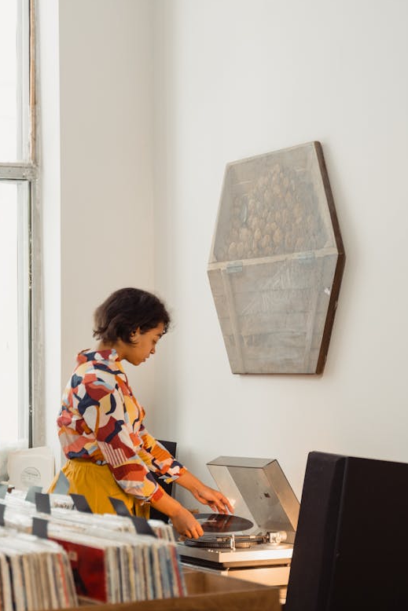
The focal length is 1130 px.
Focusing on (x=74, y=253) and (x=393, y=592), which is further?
(x=74, y=253)

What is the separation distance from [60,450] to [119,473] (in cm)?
222

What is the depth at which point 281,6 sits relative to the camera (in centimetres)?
469

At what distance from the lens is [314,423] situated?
4414 millimetres

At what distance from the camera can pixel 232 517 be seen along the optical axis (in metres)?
4.25

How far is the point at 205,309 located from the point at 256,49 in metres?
1.20

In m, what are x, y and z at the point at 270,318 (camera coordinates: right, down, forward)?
(0.27, 0.05, 4.65)

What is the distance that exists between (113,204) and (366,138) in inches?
80.3

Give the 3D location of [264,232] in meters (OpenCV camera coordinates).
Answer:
(0.25, -0.30, 4.70)

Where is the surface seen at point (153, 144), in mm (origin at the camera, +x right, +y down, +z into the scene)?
(-264, -846, 5958)

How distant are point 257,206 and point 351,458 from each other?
1.42 m

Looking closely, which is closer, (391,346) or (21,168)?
(391,346)

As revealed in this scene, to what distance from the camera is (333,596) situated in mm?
3646

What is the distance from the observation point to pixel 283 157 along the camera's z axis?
181 inches

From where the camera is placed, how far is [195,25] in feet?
18.0

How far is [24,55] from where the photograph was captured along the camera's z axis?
20.3 feet

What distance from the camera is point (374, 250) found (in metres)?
4.08

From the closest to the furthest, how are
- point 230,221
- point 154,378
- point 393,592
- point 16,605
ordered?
point 16,605, point 393,592, point 230,221, point 154,378

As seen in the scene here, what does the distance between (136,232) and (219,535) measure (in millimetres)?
2188

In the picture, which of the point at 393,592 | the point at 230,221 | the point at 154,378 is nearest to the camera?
the point at 393,592

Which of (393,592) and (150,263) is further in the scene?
(150,263)

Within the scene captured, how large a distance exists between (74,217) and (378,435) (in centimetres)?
238

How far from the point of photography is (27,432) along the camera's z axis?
20.0ft
